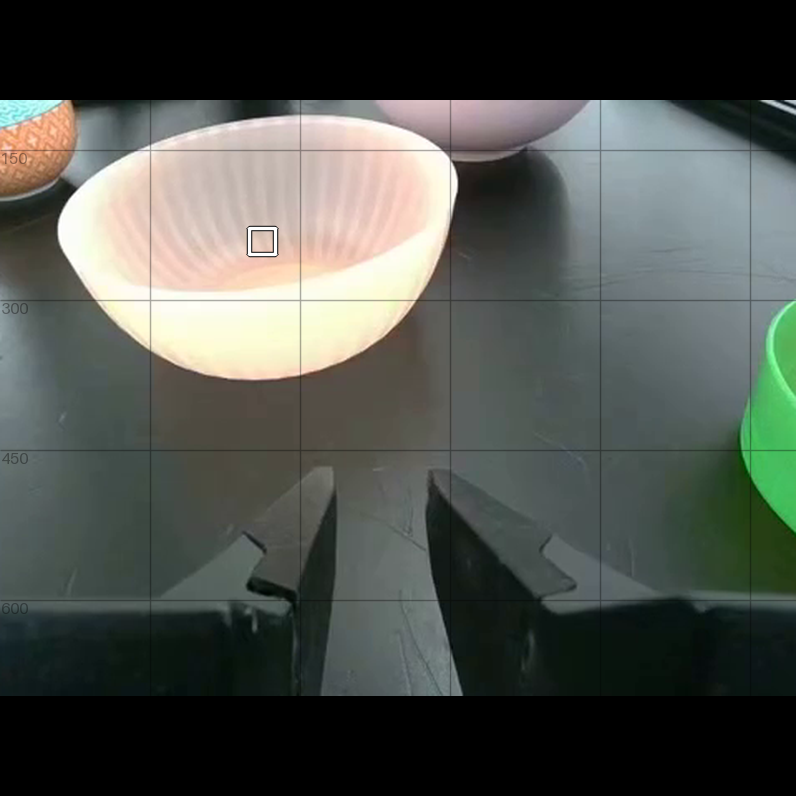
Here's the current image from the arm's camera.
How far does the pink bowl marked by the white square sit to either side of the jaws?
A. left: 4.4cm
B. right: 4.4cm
A. left: 4.4cm
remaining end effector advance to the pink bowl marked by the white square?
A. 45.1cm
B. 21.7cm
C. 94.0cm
B. 21.7cm
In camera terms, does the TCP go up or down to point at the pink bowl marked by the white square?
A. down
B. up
B. up
